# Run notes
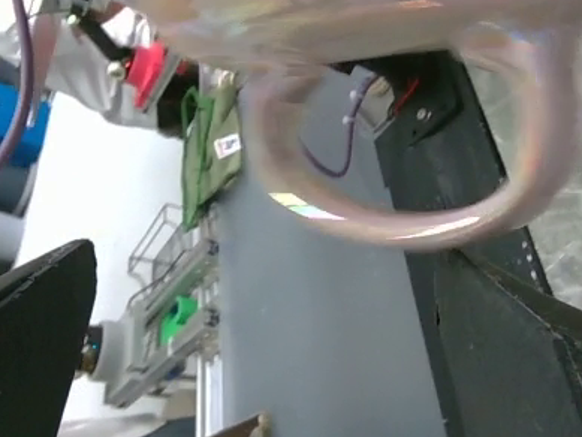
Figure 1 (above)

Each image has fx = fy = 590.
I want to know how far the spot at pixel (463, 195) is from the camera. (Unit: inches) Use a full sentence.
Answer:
The distance from the camera to the spot at pixel (463, 195) is 19.8 in.
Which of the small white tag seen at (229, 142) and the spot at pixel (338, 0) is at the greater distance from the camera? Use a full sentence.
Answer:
Of the small white tag seen at (229, 142) and the spot at pixel (338, 0), the more remote from the camera is the small white tag seen at (229, 142).
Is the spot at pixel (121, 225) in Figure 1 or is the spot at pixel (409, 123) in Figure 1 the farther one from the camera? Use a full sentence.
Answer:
From the camera's viewpoint, the farther of the spot at pixel (121, 225) in Figure 1 and the spot at pixel (409, 123) in Figure 1 is the spot at pixel (121, 225) in Figure 1.
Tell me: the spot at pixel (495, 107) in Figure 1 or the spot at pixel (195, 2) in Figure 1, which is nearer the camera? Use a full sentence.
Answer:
In the comparison between the spot at pixel (495, 107) in Figure 1 and the spot at pixel (195, 2) in Figure 1, the closer to the camera is the spot at pixel (195, 2) in Figure 1.
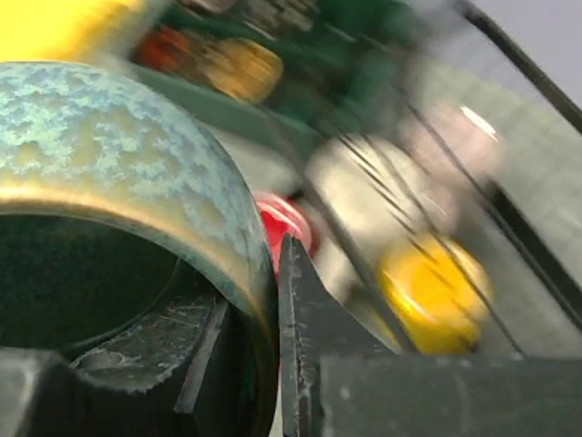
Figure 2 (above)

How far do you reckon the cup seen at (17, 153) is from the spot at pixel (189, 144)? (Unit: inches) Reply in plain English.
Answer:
Straight-line distance, the cup seen at (17, 153) to the spot at pixel (189, 144): 1.3 in.
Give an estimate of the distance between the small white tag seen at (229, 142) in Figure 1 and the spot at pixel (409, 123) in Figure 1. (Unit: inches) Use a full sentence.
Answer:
The small white tag seen at (229, 142) in Figure 1 and the spot at pixel (409, 123) in Figure 1 are 16.8 in apart.
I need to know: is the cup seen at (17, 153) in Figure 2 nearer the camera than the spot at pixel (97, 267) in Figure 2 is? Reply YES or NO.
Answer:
YES
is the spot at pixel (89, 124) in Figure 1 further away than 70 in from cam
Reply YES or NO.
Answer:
YES
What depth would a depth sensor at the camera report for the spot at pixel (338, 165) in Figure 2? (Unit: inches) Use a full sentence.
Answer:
The camera is separated from the spot at pixel (338, 165) in Figure 2 by 21.5 in.
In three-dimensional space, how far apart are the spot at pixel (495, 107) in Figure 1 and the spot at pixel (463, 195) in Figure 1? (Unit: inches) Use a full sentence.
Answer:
Between the spot at pixel (495, 107) in Figure 1 and the spot at pixel (463, 195) in Figure 1, the distance is 3.2 in.
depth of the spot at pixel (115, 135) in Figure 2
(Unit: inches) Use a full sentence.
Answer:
By my estimate, the spot at pixel (115, 135) in Figure 2 is 4.0 in from the camera.
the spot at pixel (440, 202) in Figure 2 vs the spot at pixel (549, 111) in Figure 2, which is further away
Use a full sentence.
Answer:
Of the spot at pixel (440, 202) in Figure 2 and the spot at pixel (549, 111) in Figure 2, the one with the larger depth is the spot at pixel (549, 111) in Figure 2.
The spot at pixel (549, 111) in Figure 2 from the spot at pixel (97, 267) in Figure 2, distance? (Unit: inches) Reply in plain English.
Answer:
Straight-line distance, the spot at pixel (549, 111) in Figure 2 to the spot at pixel (97, 267) in Figure 2: 27.5 in.
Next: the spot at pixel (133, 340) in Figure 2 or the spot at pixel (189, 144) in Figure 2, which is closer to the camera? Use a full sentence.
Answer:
For the spot at pixel (133, 340) in Figure 2 versus the spot at pixel (189, 144) in Figure 2, closer to the camera is the spot at pixel (133, 340) in Figure 2.
